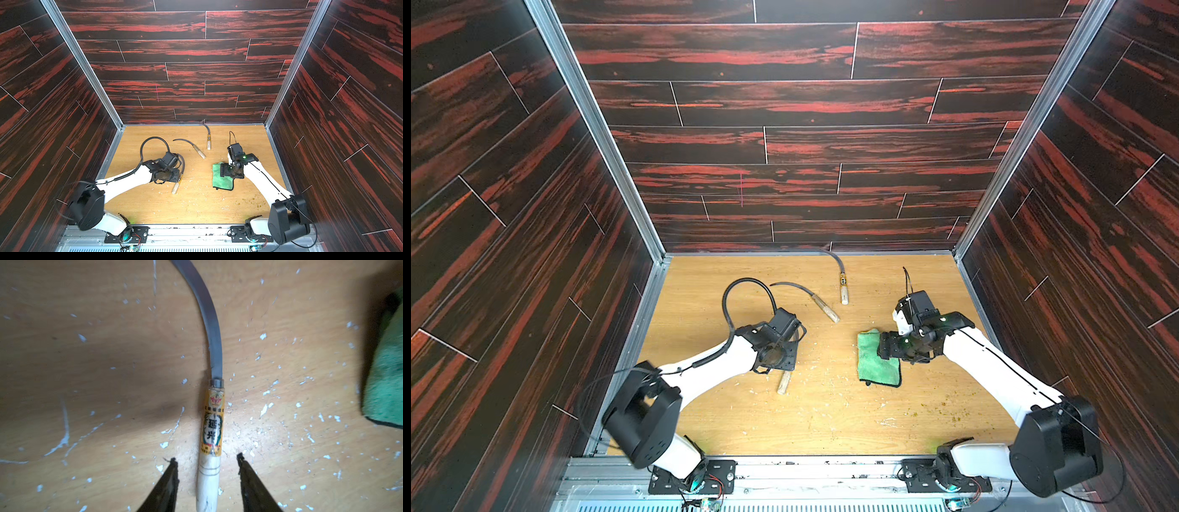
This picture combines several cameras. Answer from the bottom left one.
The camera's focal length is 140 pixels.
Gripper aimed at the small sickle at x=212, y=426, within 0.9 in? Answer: yes
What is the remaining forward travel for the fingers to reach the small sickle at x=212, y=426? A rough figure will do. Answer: about 5 cm
